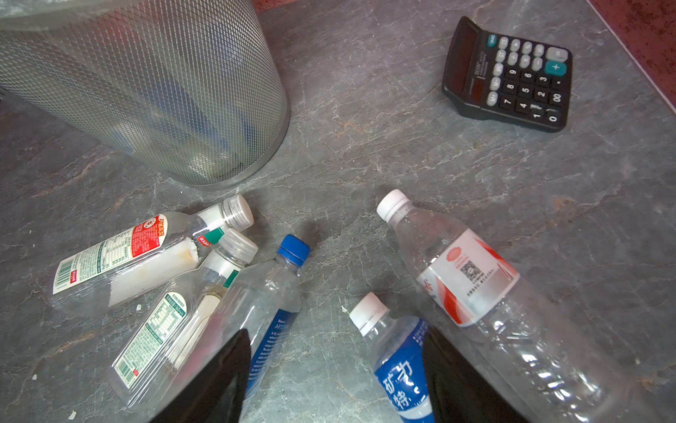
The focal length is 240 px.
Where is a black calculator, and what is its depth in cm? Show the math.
Location: (508, 77)
Endpoints: (446, 60), (569, 97)
Size in pixels = √((569 - 446)² + (97 - 60)²) = 128 px
True size ≈ 14.5 cm
Distance from the camera = focal length × true size / size in pixels = 240 × 14.5 / 128 = 27.2 cm
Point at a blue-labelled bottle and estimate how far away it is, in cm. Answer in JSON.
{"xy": [395, 338], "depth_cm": 18.7}
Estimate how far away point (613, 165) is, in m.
0.252
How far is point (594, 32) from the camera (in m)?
0.311
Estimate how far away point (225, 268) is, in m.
0.250
